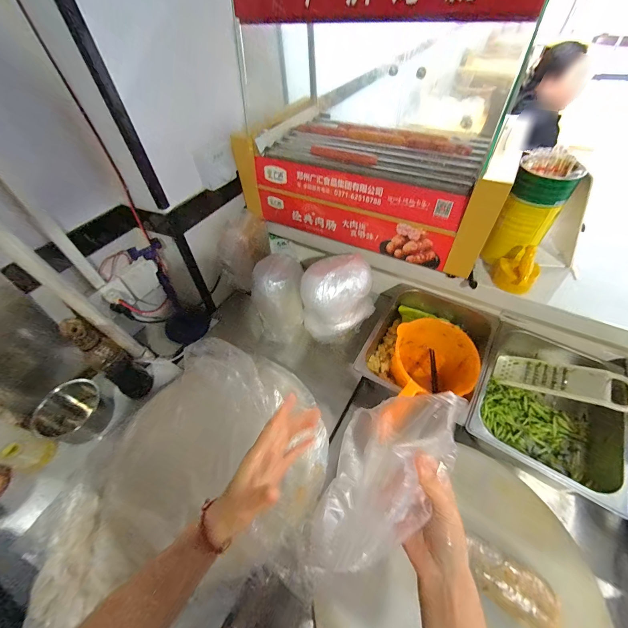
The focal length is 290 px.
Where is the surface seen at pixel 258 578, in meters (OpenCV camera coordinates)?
(-0.092, 0.440, 0.481)

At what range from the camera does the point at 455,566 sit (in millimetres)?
288

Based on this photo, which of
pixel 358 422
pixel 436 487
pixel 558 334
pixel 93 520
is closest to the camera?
pixel 436 487

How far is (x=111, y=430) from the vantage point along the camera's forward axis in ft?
2.122

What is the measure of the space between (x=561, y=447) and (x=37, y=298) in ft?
3.842

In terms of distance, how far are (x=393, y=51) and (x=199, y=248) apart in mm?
2092

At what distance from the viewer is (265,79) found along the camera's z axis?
776mm

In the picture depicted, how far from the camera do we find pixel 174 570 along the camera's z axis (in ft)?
1.026

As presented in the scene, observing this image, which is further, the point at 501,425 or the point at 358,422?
the point at 501,425

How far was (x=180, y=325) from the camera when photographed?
876 mm

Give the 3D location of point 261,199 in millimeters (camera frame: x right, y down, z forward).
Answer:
(-136, -299, 754)

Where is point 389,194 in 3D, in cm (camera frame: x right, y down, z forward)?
(14.9, -23.6, 57.2)

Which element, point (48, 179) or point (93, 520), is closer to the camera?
point (93, 520)

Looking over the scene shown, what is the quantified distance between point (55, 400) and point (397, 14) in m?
0.963

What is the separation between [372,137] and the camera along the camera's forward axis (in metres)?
0.675

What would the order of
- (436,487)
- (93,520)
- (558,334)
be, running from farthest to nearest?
(558,334), (93,520), (436,487)

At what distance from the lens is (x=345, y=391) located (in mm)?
715

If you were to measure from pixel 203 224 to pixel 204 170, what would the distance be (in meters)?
0.134

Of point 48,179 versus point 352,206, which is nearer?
point 352,206

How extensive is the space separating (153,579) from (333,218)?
0.659m

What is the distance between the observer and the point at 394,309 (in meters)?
0.803

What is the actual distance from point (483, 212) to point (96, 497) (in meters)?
0.864

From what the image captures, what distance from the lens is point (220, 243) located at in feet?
2.466
